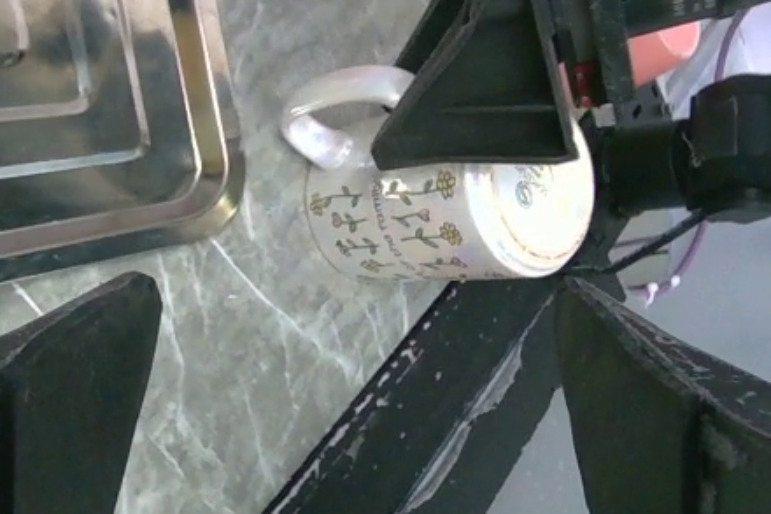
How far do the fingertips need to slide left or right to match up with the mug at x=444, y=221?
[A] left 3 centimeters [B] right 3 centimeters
[B]
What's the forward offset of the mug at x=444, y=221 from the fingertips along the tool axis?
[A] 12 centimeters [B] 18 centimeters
[A]
